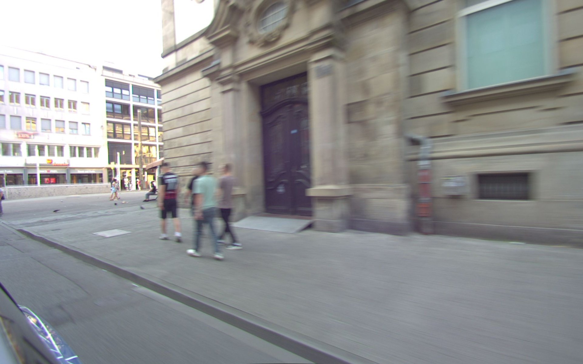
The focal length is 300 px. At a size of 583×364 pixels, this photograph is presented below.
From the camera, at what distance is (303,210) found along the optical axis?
8.34 m

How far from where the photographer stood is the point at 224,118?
30.0 ft

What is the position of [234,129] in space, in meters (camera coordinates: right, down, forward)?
(-1.55, -1.48, 8.86)

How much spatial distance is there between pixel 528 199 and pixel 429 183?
159 cm

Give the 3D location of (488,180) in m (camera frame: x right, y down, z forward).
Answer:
(3.89, 0.00, 5.84)

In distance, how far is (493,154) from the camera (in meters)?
5.56

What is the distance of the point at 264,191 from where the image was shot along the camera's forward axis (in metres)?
9.27

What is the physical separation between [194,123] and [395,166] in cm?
1010

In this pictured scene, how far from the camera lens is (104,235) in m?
8.51

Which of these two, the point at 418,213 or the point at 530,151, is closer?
the point at 530,151

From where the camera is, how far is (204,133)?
1327 centimetres

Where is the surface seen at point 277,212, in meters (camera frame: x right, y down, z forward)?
(-0.30, 0.92, 9.02)

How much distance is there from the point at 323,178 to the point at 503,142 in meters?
3.47

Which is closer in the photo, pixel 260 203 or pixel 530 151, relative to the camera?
pixel 530 151

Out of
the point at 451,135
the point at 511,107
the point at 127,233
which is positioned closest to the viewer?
the point at 511,107

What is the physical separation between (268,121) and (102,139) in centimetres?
5008

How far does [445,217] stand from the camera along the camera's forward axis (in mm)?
6064

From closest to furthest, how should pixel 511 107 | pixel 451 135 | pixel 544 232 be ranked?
pixel 544 232, pixel 511 107, pixel 451 135

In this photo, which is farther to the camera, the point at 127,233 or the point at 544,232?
the point at 127,233

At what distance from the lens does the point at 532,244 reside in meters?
5.08

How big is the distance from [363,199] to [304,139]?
8.14 feet

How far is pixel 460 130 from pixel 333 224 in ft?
10.5

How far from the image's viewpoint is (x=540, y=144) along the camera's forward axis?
515 centimetres
